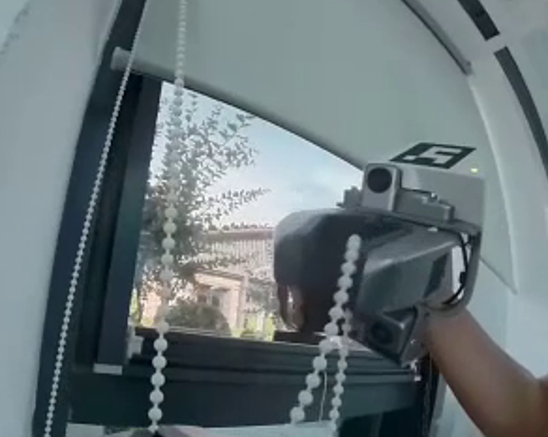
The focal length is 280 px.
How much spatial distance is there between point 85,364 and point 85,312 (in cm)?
5.8

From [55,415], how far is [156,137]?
357 mm

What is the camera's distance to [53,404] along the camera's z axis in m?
0.16

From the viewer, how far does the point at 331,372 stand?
17.06 inches

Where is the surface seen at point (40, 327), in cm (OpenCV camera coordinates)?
(-19.3, 8.7, 17.1)

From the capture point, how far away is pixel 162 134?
0.38 m

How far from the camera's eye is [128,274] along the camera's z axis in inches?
10.93

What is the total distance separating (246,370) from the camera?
337 millimetres

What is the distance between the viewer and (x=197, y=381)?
0.29 meters

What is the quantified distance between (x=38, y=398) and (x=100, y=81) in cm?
35.2

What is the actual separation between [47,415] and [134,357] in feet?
0.37

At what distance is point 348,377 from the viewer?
453mm

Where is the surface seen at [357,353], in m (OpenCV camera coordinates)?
(0.158, 0.221, 0.486)

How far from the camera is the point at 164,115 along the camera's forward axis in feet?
1.27

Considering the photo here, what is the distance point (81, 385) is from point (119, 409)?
5.3cm

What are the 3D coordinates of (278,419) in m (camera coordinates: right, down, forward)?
(0.028, 0.270, 0.347)

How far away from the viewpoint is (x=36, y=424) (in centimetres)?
14.4
